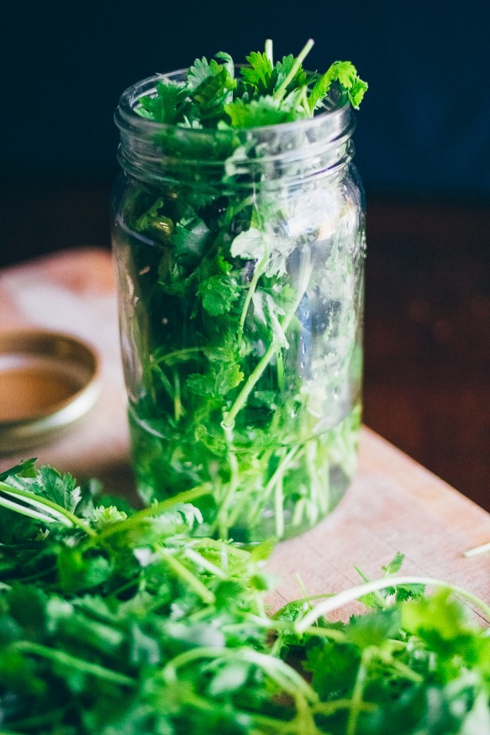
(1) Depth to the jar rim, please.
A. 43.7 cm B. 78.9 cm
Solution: A
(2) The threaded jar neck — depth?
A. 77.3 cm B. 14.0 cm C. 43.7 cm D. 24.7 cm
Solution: C
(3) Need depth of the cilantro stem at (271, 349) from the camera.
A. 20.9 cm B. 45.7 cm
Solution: B
